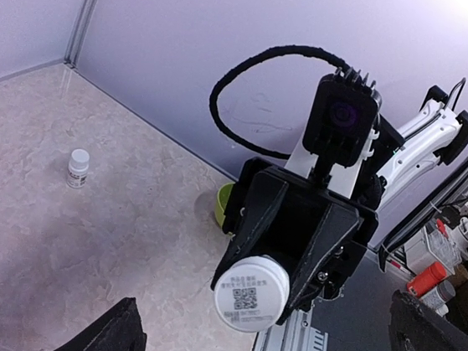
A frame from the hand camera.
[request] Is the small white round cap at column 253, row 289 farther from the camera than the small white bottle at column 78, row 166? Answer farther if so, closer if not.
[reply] closer
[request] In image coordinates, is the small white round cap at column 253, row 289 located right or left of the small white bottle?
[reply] right
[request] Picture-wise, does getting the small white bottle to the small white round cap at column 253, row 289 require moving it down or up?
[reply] down
